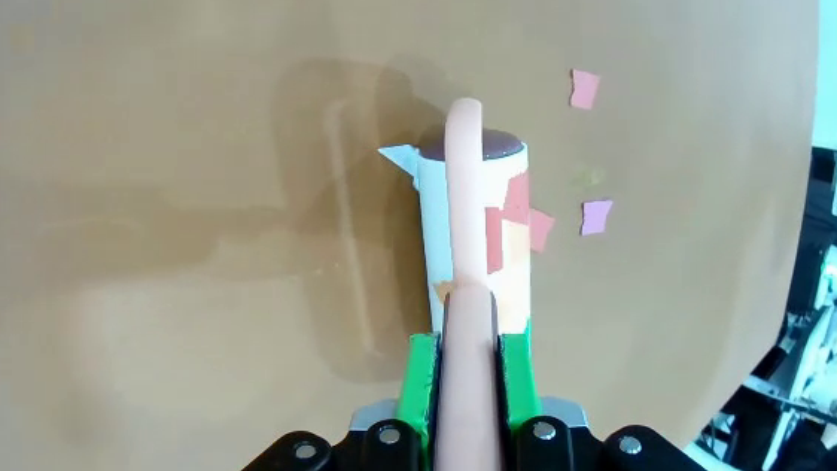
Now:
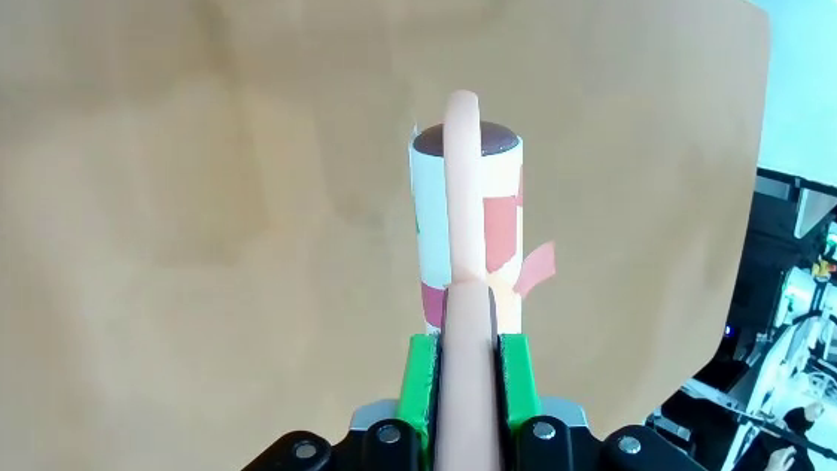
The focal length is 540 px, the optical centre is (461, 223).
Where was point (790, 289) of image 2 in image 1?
[828, 269]
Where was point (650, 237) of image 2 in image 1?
[726, 216]
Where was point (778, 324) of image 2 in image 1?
[818, 306]
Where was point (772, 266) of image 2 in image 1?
[810, 245]
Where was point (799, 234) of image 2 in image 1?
[836, 211]
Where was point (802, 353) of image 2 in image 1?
[836, 336]
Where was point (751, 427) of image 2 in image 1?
[793, 413]
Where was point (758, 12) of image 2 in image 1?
out of view
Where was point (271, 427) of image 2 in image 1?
out of view
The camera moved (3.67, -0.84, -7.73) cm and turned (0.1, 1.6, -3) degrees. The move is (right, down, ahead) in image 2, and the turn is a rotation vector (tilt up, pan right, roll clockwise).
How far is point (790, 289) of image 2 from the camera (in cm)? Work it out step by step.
Same point in image 1: (828, 269)
Lens distortion: too large to triangulate
Depth by eye ≈ 157.9 cm
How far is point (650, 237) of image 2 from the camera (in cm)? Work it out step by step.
Same point in image 1: (726, 216)
Lens distortion: too large to triangulate
Depth by eye ≈ 55.9 cm
